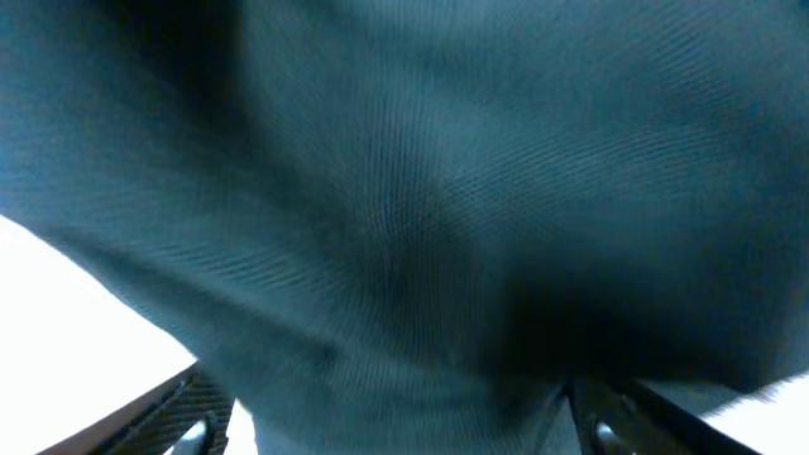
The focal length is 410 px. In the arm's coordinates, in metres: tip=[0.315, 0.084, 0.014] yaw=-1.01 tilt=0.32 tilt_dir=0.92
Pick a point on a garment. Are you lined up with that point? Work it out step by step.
Garment: pixel (326, 240)
Where the gripper would land: (400, 373)
Error right in the image ≈ -0.015 m
Error up in the image ≈ 0.033 m
Image right, in the arm's axes = (cos(yaw), sin(yaw)) = (cos(-1.01), sin(-1.01)) = (0.532, -0.847)
Image up, in the arm's axes = (-sin(yaw), cos(yaw)) = (0.847, 0.532)
Move = error right · image right + error up · image up = -0.015 · (0.532, -0.847) + 0.033 · (0.847, 0.532) = (0.020, 0.030) m
Goal = tip + move = (0.315, 0.084) + (0.020, 0.030) = (0.335, 0.114) m
Length of the move = √(0.020² + 0.030²) = 0.036 m
Lined up (within 0.02 m)? 0.036 ≥ 0.02, so no
